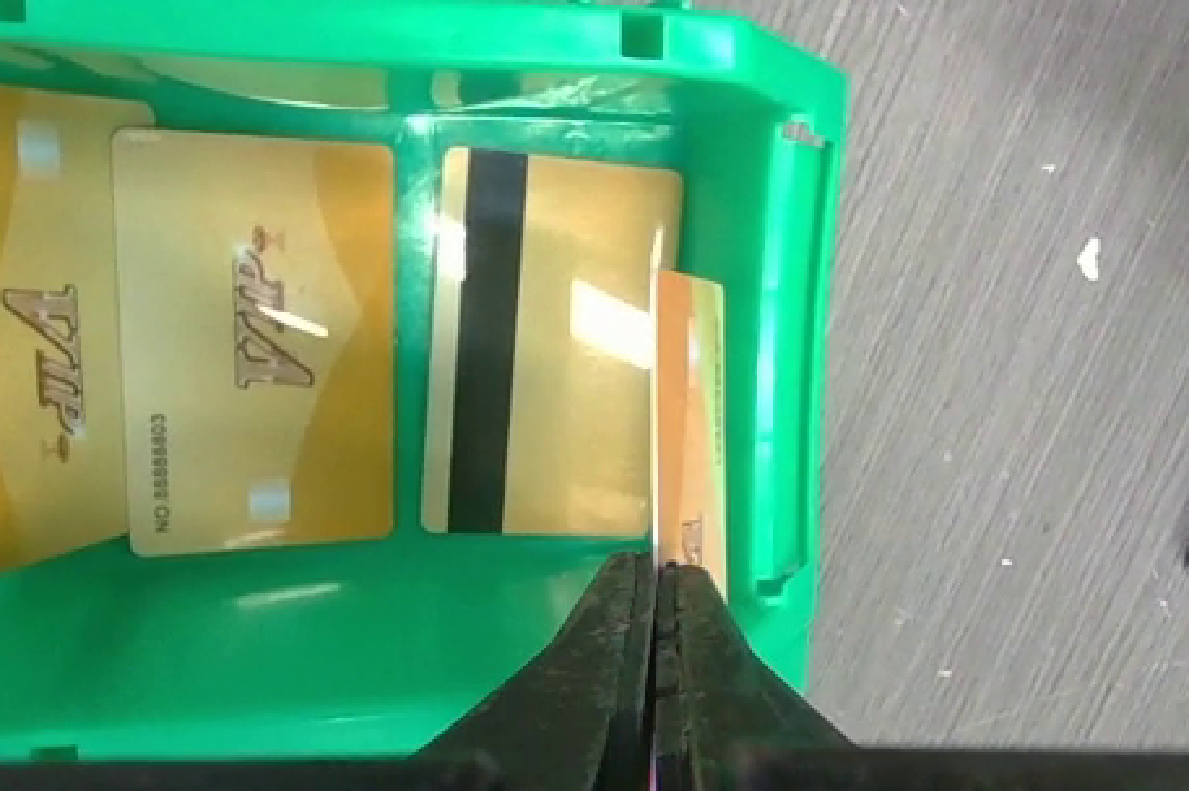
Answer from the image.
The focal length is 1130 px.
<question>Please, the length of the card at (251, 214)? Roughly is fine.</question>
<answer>Probably 9 centimetres.</answer>
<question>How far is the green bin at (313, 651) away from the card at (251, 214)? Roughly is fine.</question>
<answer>Around 9 centimetres.</answer>
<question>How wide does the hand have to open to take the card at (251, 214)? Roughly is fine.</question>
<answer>Roughly 5 centimetres.</answer>
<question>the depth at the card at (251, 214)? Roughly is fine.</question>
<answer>Estimated at 23 centimetres.</answer>
